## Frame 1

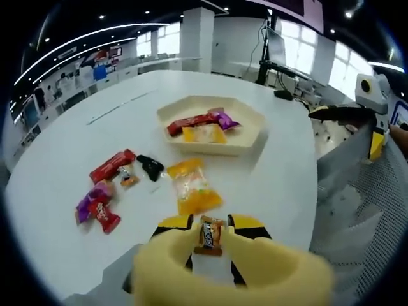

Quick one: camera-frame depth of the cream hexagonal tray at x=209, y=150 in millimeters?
190 millimetres.
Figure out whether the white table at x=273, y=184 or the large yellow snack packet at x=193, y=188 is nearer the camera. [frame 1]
The large yellow snack packet.
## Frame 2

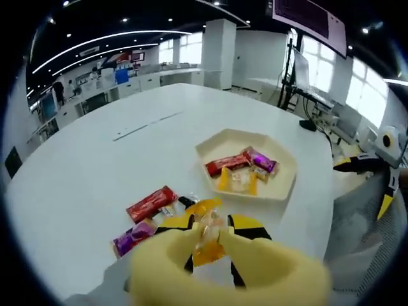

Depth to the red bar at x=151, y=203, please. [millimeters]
185 millimetres.
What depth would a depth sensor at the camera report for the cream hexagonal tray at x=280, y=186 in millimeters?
230 millimetres.
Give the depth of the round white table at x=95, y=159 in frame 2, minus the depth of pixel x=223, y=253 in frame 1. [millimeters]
159 millimetres.
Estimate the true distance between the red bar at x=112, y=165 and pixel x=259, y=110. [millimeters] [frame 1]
378 millimetres.
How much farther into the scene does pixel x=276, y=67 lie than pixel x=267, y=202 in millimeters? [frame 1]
412 millimetres.
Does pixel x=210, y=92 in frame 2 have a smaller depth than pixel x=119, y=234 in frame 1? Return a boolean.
False
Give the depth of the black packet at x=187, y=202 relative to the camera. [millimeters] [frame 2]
199 millimetres.
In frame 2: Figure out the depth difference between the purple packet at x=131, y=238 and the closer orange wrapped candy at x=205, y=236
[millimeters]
22 millimetres.
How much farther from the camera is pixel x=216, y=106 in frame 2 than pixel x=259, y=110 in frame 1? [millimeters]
212 millimetres.
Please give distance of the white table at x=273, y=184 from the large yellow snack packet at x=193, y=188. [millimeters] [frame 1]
112 millimetres.
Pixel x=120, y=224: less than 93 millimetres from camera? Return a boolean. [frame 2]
False
